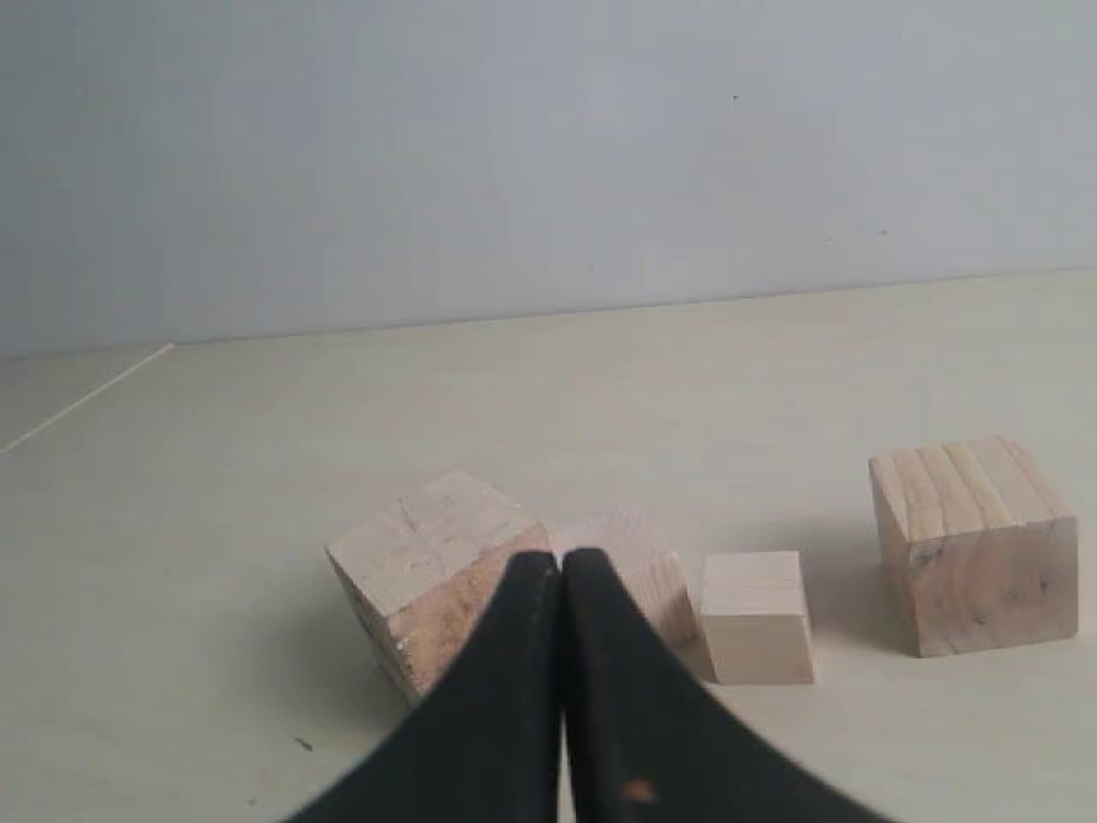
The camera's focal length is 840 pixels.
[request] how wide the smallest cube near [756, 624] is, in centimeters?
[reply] Maybe 4.2 cm.
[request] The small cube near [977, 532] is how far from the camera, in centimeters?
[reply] I'd say 31.9 cm.
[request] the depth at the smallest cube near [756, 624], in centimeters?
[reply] Roughly 34.7 cm from the viewpoint.
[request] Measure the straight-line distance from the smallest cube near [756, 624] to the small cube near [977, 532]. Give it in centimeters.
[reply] About 9.1 cm apart.
